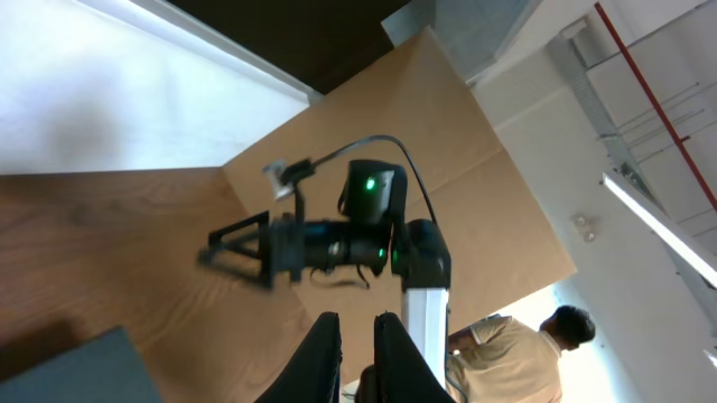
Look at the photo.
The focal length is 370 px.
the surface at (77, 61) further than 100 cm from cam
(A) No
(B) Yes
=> A
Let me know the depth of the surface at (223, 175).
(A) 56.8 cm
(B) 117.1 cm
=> B
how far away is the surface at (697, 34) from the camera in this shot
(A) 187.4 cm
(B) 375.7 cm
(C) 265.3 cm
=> C
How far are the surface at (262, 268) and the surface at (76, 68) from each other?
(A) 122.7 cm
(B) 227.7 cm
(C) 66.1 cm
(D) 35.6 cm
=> D
